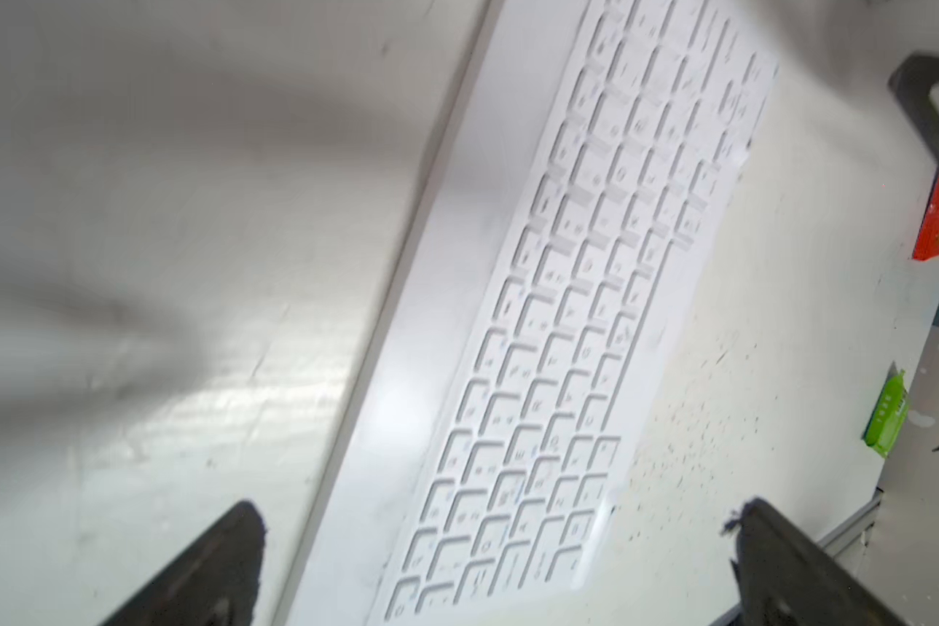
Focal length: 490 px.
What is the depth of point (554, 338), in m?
0.18
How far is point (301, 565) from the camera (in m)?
0.14
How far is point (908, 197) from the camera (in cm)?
41.3
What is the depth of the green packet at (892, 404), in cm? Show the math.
True span ≈ 7.7 cm
Edge pixels: (875, 450), (903, 377)
Span in the image = sqrt((903 - 875)^2 + (450 - 377)^2) = 78 px
Distance = focal length * true span / span in the image = 490 * 7.7 / 78 = 48.4 cm
